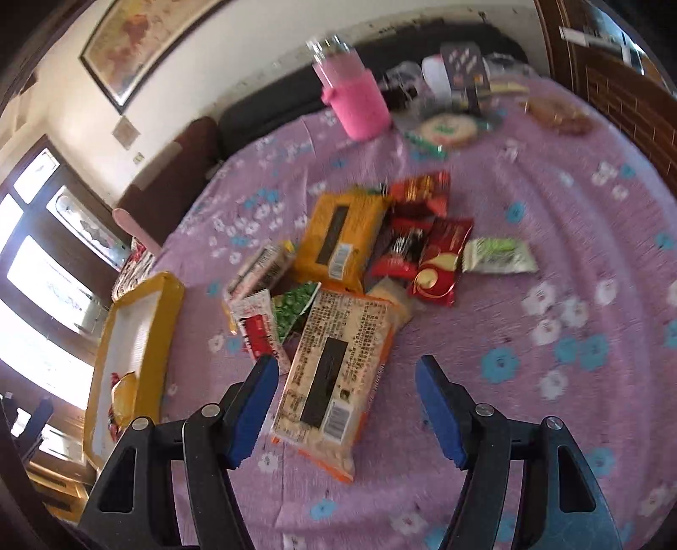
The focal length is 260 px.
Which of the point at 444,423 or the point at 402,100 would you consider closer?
the point at 444,423

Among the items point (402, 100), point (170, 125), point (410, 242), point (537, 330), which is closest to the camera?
point (537, 330)

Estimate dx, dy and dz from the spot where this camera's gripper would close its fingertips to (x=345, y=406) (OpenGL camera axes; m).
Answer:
(-0.001, -0.031, -0.013)

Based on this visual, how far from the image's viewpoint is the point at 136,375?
0.906 feet

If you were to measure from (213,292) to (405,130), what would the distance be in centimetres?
34.4

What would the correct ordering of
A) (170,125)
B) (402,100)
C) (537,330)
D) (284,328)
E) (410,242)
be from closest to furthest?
(537,330) → (284,328) → (410,242) → (402,100) → (170,125)

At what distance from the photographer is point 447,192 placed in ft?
0.657

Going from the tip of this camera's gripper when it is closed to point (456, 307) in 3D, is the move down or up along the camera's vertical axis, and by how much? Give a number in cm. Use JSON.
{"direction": "up", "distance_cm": 2.5}

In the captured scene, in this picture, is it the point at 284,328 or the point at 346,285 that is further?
the point at 346,285

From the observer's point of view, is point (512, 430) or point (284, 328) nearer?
point (512, 430)

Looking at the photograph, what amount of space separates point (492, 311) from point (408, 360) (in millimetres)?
66

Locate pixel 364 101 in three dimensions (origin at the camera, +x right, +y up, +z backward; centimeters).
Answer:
(2.8, 26.7, -29.6)

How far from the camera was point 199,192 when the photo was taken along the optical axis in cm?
134.9

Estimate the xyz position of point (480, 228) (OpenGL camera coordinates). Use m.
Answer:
(0.111, 0.051, -0.190)

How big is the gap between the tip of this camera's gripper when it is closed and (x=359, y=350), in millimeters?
25

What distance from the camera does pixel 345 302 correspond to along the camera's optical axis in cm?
16.9

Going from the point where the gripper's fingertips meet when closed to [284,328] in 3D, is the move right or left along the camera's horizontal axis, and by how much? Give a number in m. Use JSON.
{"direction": "left", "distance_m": 0.045}

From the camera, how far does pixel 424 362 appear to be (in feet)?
0.331

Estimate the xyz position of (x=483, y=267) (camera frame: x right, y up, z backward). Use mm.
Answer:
(96, 17, -163)

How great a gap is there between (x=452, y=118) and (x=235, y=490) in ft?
1.553

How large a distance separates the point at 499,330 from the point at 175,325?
1.202 ft

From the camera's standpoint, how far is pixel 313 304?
0.179 meters

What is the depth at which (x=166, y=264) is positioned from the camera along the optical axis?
0.410m

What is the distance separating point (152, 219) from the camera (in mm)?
1078

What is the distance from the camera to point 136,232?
1048mm

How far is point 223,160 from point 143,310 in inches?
58.03

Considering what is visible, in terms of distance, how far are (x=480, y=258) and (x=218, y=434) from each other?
17.8 cm
